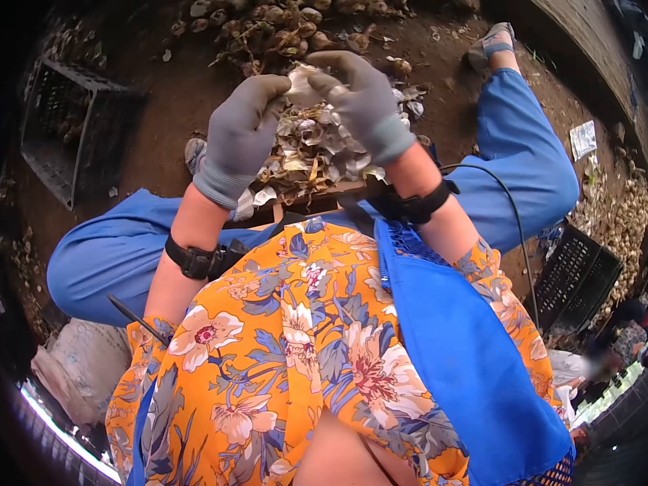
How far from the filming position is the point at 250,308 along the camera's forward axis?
165mm

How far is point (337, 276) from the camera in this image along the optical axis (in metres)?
0.170

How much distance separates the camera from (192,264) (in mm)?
252

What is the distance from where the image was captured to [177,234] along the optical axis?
0.809 feet

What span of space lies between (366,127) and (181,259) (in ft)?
0.798

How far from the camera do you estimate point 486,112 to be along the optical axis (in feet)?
1.322

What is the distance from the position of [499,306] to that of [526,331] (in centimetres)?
4.2

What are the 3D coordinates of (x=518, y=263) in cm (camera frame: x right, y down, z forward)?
(76.4, 9.1, 76.1)

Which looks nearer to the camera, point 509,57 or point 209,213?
point 209,213

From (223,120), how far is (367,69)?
0.152m

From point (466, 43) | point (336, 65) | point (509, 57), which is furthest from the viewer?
point (466, 43)

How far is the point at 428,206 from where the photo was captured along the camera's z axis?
25.8 centimetres

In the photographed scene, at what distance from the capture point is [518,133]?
30.7cm

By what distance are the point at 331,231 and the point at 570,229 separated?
3.583 ft

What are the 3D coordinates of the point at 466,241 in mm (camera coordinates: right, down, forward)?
(166, -1, 259)

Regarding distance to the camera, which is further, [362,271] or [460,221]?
[460,221]

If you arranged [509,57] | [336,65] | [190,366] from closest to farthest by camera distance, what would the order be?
[190,366] < [336,65] < [509,57]

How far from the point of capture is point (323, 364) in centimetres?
14.2

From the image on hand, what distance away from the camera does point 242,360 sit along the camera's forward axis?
147 mm

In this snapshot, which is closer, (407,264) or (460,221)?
(407,264)

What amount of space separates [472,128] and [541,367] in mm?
632

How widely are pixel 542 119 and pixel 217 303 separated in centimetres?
55.4

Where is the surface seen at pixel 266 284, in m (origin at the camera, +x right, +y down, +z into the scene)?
(-0.041, 0.029, 0.171)
